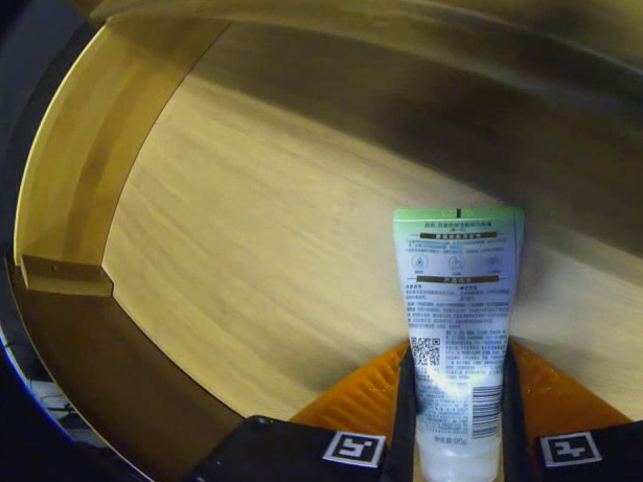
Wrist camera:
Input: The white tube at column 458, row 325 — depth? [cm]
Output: 10.8
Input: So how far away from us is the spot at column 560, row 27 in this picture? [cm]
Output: 12.8
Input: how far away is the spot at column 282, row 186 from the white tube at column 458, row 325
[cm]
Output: 12.1
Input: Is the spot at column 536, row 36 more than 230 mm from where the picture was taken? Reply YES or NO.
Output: NO
